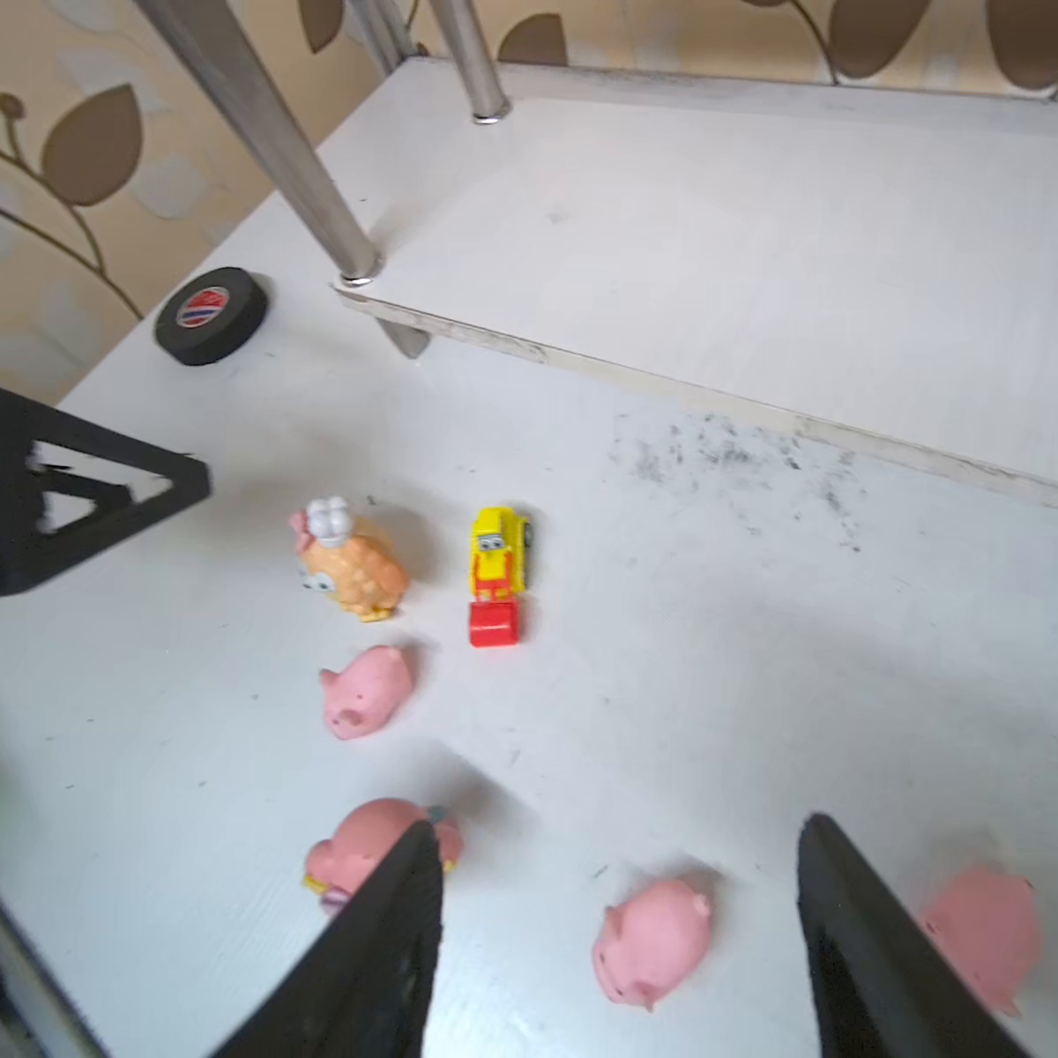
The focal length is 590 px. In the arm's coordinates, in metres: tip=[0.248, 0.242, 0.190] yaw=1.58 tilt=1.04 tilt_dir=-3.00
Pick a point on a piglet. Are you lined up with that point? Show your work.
Piglet: at (648, 940)
Spot straight below the gripper: (700, 895)
Offset right in the image ≈ -0.020 m
Offset up in the image ≈ -0.014 m
Image right, in the arm's axes = (cos(yaw), sin(yaw)) = (cos(1.58), sin(1.58)) = (-0.009, 1.000)
Image up, in the arm's axes = (-sin(yaw), cos(yaw)) = (-1.000, -0.009)
Move = offset right × image right + offset up × image up = -0.020 × (-0.009, 1.000) + (-0.014) × (-1.000, -0.009) = (0.014, -0.020) m
Goal = tip + move = (0.248, 0.242) + (0.014, -0.020) = (0.262, 0.222) m
Length of the move = √(0.014² + (-0.020)²) = 0.024 m
Lined up (within 0.02 m)? 0.024 ≥ 0.02, so no
